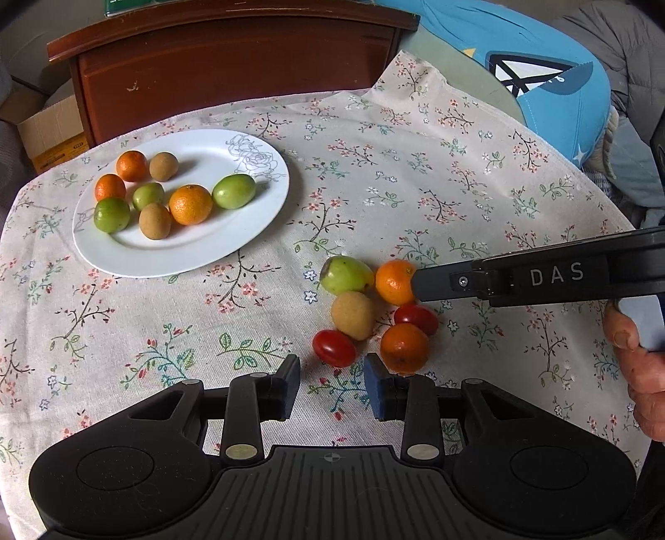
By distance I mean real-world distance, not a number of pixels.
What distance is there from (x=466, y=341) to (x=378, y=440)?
0.321 feet

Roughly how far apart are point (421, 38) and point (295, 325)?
462 millimetres

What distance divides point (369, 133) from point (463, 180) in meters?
0.131

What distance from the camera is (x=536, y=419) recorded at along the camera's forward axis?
2.45 inches

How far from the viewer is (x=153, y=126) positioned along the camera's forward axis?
303 millimetres

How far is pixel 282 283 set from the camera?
0.698 ft

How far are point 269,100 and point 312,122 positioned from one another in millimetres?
88

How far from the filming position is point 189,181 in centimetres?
25.9

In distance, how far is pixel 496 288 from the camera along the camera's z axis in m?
0.111

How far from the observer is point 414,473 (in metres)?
0.054

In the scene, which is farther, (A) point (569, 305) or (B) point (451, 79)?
(B) point (451, 79)

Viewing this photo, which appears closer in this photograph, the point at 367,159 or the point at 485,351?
the point at 485,351

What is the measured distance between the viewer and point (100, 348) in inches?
6.37

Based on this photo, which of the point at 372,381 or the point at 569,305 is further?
the point at 569,305

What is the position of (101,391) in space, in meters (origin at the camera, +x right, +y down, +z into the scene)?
(-0.145, 0.065, 0.145)

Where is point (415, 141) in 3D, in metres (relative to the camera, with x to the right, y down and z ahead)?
(0.109, -0.194, 0.371)

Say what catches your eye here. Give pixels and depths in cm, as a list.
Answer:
- plate [258,224]: 22.7 cm
- orange [394,281]: 20.2 cm
- tabletop [415,175]: 32.6 cm

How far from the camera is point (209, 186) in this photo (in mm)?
259
